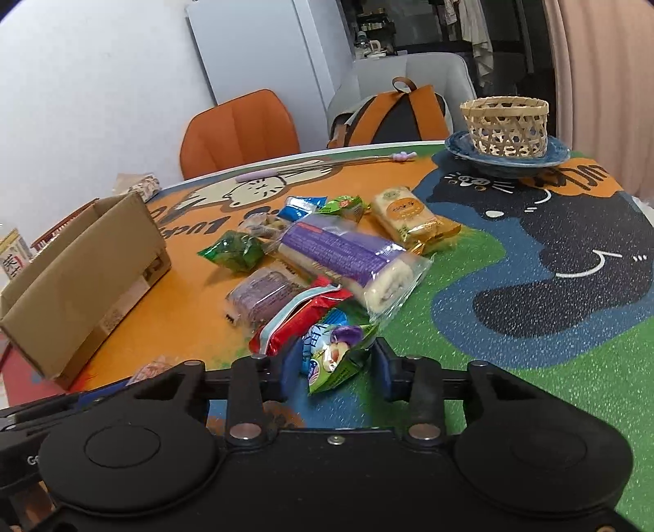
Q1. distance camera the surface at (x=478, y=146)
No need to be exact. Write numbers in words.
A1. Thirty-two centimetres.

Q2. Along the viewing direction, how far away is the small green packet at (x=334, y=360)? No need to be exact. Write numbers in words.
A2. Thirteen centimetres.

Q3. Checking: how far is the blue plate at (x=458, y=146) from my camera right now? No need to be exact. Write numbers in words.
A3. Thirty-three centimetres.

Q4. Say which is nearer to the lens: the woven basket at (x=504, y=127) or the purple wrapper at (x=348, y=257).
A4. The purple wrapper.

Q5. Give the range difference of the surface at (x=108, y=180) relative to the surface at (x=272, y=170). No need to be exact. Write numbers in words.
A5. Twenty-seven centimetres.

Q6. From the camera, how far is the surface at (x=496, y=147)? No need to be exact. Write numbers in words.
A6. Twenty-nine centimetres.

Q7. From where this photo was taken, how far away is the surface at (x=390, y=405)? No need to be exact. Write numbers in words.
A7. Fourteen centimetres.

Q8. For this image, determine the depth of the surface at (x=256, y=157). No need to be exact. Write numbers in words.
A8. One hundred ten centimetres.

